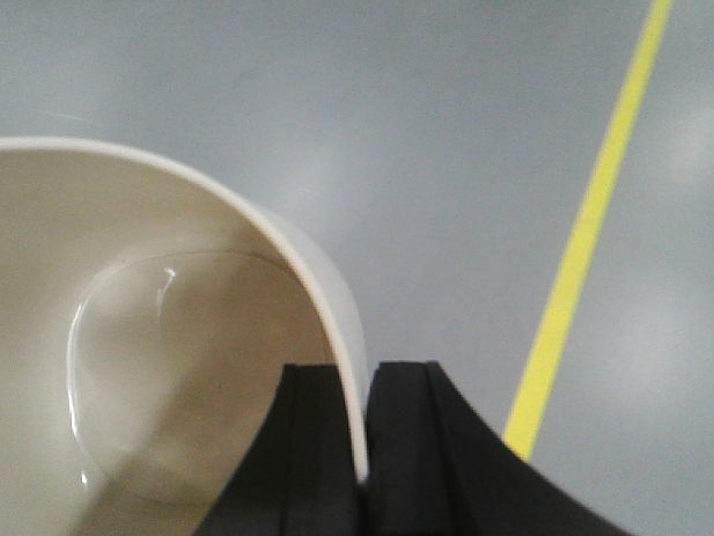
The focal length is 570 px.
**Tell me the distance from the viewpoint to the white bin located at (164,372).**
0.2 m

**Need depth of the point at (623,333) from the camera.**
1.3 m

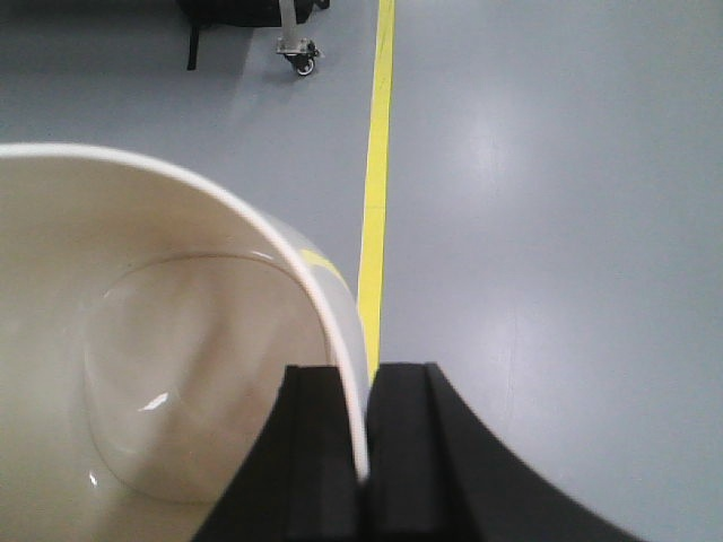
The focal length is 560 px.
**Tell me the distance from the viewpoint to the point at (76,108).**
1.8 m

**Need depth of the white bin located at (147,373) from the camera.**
0.2 m

